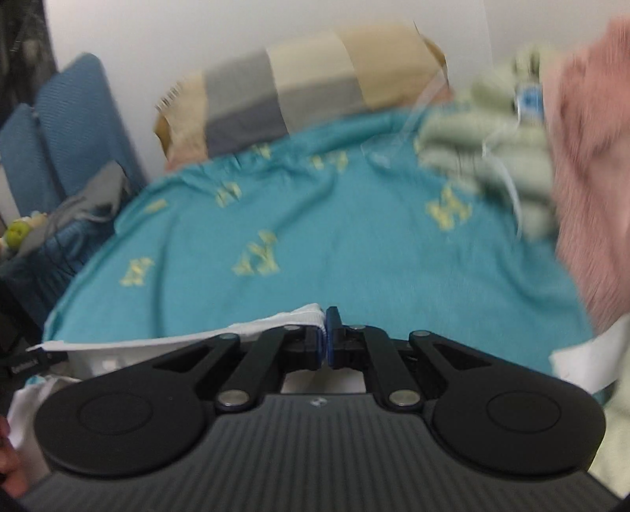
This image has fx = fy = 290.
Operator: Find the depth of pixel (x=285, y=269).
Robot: 24.9 cm or so.
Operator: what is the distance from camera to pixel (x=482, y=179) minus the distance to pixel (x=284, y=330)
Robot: Approximately 18.3 cm.
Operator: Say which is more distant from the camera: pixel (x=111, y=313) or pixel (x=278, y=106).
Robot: pixel (x=278, y=106)
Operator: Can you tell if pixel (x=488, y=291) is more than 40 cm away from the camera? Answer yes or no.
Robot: No.
